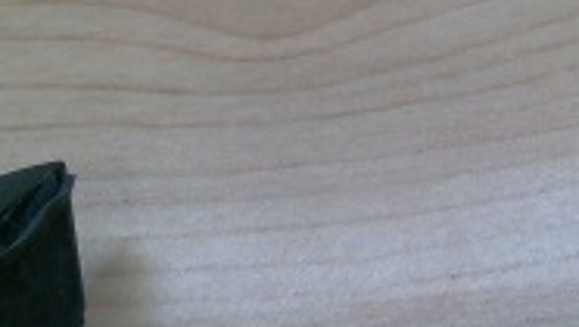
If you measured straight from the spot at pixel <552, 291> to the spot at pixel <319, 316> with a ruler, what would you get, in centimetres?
I get 3.4 cm.
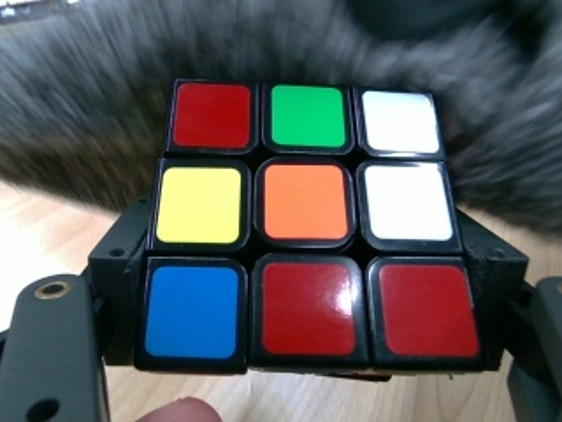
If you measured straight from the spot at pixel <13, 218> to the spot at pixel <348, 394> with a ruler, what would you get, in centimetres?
I get 31.7 cm.
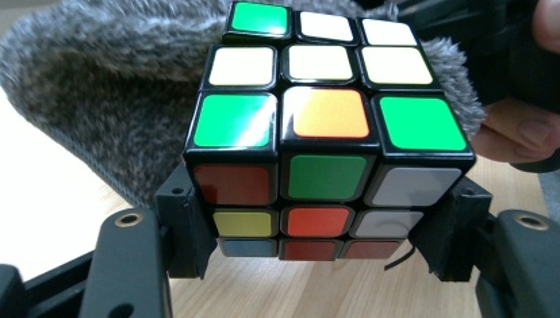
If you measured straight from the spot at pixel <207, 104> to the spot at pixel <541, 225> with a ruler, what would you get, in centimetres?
I get 8.1 cm.
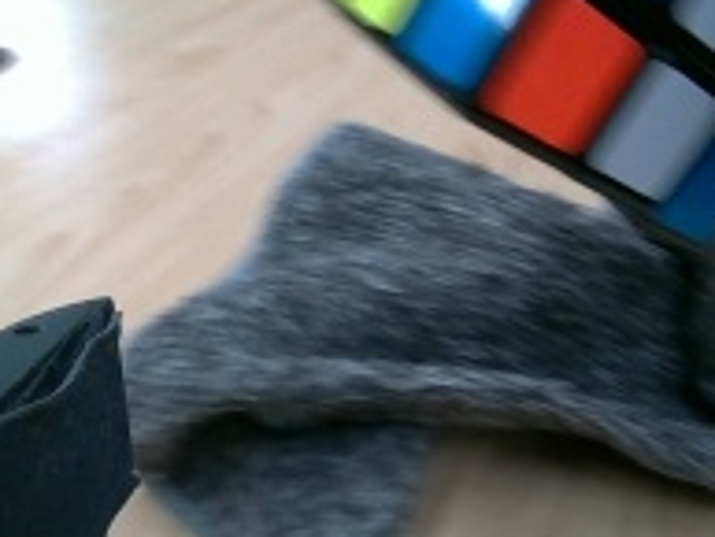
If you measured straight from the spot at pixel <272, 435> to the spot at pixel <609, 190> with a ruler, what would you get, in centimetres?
I get 10.5 cm.
